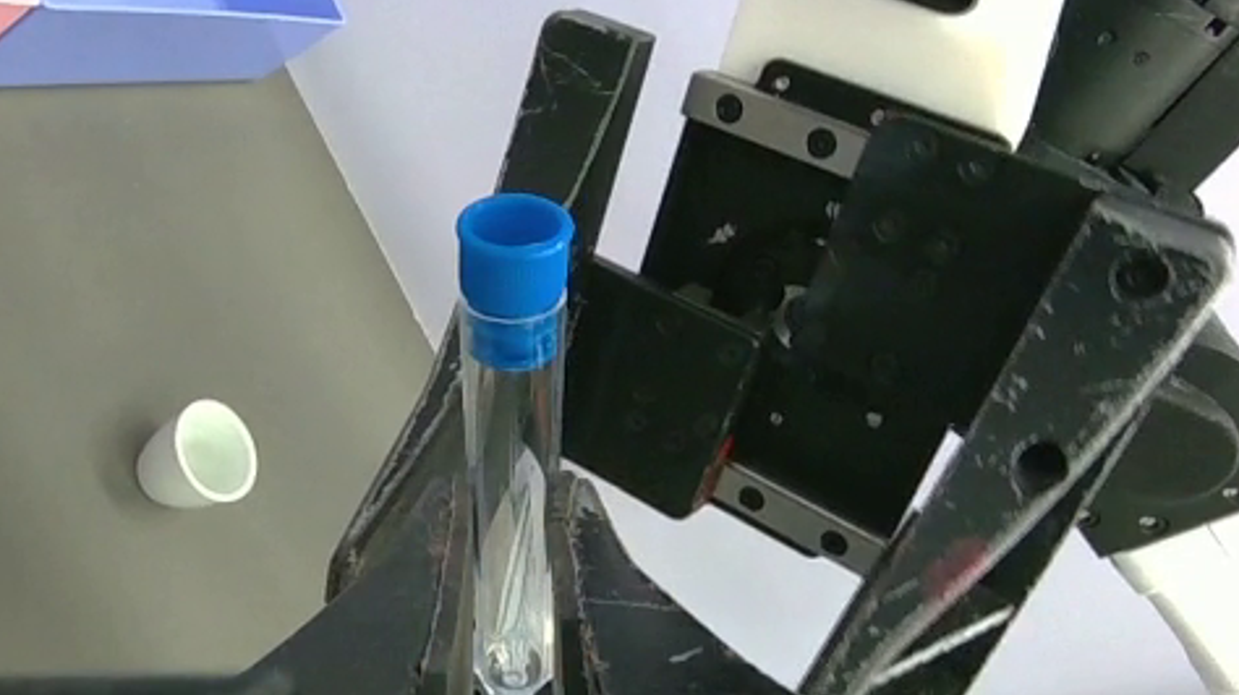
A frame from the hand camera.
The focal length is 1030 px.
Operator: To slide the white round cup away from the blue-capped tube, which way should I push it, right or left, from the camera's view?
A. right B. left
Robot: B
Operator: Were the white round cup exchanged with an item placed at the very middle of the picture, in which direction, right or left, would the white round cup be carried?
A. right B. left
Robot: A
